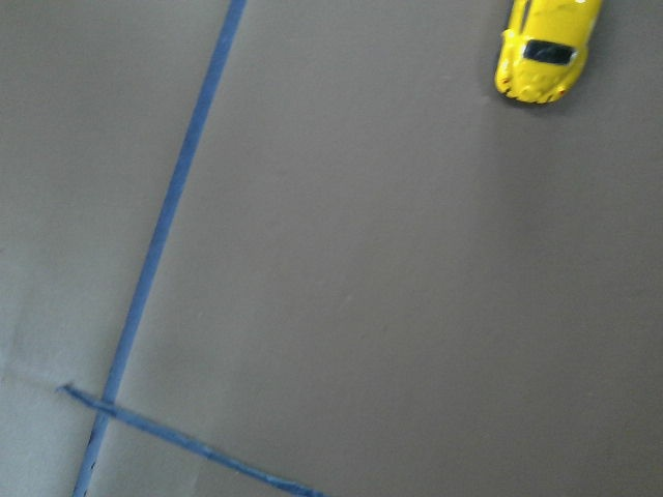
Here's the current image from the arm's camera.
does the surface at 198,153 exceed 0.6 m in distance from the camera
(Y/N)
N
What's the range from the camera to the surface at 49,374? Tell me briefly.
That's 0.334 m.
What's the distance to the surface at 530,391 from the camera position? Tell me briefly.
0.302 m or so.
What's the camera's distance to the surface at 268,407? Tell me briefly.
The camera is 0.319 m from the surface at 268,407.
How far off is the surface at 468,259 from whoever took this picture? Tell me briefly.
That's 0.299 m.
